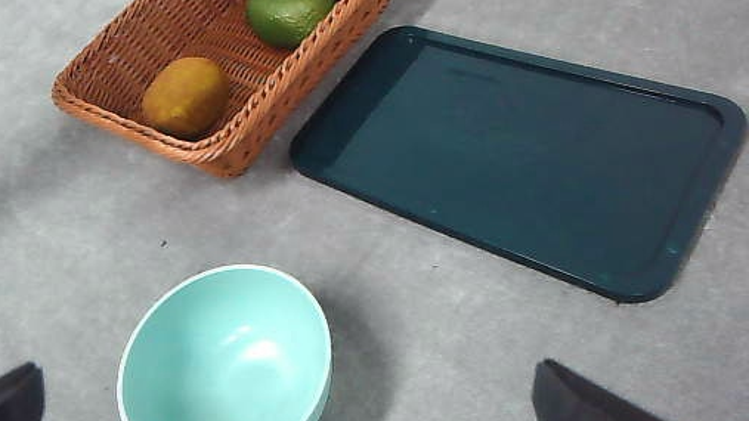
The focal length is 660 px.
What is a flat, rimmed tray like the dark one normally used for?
Carrying or serving food

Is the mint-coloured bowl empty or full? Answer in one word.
Empty

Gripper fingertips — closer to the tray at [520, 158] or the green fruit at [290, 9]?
tray

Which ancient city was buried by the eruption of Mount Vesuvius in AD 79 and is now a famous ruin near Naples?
Pompeii was buried by the eruption of Mount Vesuvius in AD 79.

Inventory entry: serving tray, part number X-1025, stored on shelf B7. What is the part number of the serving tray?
X-1025

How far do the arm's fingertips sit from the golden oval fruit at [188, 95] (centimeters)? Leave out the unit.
40.3

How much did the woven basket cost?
I can't tell the basket's price from the photo.

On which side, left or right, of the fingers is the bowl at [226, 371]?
left

